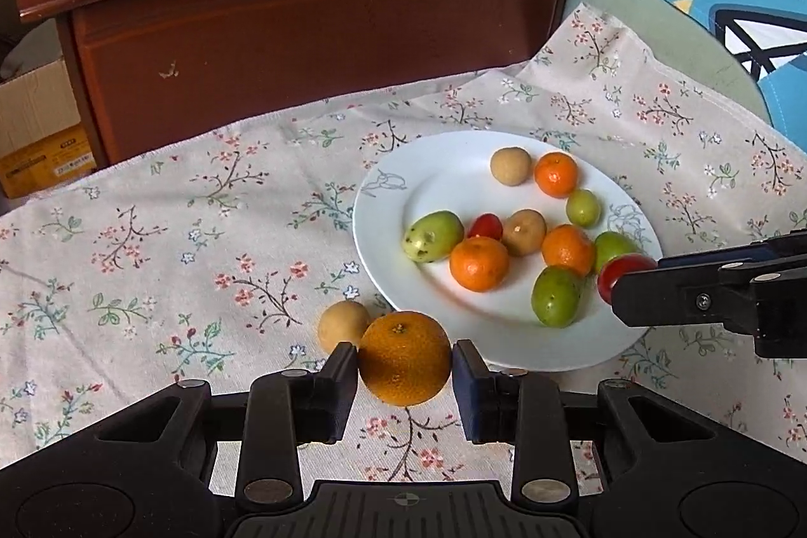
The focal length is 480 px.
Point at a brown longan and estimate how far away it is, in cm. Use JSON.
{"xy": [342, 324], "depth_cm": 22.1}
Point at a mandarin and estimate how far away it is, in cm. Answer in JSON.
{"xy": [405, 359], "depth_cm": 14.4}
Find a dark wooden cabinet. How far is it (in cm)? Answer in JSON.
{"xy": [312, 16], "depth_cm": 32.1}
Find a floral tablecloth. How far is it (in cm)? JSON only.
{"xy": [154, 257], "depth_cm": 26.5}
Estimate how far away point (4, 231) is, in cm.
24.9
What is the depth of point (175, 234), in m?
0.28
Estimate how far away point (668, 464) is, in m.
0.06
